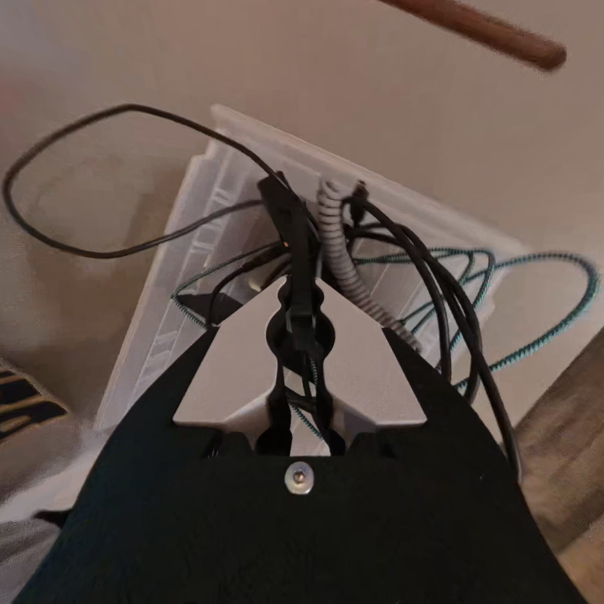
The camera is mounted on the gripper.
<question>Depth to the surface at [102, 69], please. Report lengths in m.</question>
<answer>Somewhere near 0.289 m.</answer>
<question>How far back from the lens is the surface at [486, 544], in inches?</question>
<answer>The depth is 1.6 in.</answer>
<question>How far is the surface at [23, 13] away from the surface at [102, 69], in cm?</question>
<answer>About 13.0 cm, straight-line.</answer>
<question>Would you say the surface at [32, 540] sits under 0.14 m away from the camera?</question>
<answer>No</answer>
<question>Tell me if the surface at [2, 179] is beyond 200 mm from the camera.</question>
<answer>Yes</answer>
